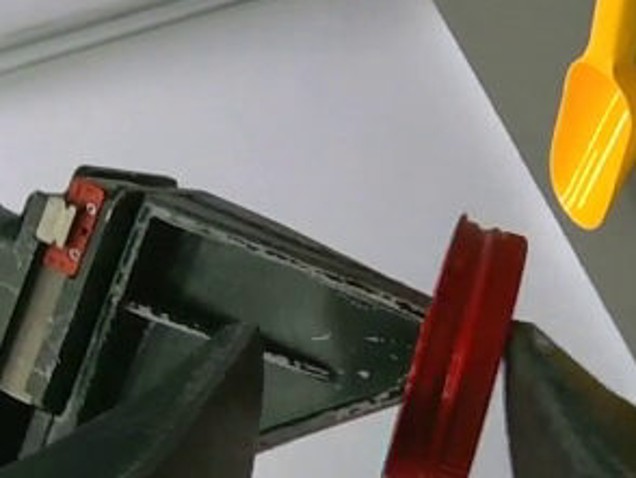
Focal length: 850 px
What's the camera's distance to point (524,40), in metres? Around 0.657 metres.
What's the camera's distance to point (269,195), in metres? Around 0.781 metres.
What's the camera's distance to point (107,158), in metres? Around 0.805 metres.
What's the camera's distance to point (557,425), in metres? Around 0.102 metres.
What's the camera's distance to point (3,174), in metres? Around 0.804 metres.
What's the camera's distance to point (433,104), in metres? Around 0.812 metres.
